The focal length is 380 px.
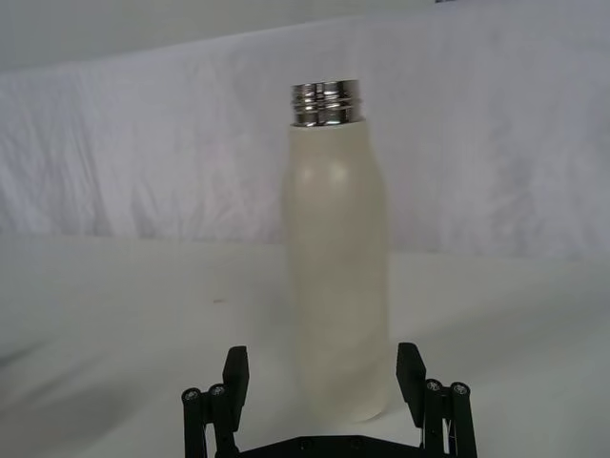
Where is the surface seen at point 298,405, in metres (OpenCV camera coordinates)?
(-0.007, 0.136, 0.298)

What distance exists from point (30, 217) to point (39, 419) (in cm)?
71.5

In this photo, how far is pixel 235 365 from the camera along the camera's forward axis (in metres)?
0.157

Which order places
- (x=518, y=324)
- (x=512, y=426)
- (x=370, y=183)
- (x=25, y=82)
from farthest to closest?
1. (x=25, y=82)
2. (x=518, y=324)
3. (x=512, y=426)
4. (x=370, y=183)

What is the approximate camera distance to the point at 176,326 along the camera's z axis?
1.388 feet

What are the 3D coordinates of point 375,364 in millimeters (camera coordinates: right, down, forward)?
(49, 93, 269)

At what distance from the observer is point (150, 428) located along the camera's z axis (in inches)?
11.45

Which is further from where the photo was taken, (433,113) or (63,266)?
(63,266)

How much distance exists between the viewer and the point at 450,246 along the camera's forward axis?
564 mm

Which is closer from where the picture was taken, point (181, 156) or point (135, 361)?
point (135, 361)

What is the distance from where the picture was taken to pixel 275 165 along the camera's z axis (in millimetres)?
616

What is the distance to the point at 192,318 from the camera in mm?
437

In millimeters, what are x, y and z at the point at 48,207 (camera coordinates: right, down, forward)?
(-577, -61, 828)

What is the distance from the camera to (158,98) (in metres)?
0.644

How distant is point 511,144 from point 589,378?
30.4 centimetres

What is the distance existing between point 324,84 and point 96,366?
347mm

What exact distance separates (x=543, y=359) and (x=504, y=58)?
352 millimetres

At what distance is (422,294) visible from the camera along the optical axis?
43.9cm

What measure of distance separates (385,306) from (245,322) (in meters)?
0.202

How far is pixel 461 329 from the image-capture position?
36.9 cm

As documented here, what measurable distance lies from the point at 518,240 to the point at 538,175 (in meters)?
0.095

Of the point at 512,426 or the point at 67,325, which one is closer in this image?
the point at 512,426

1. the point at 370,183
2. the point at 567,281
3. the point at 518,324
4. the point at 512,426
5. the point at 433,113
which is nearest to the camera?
the point at 370,183
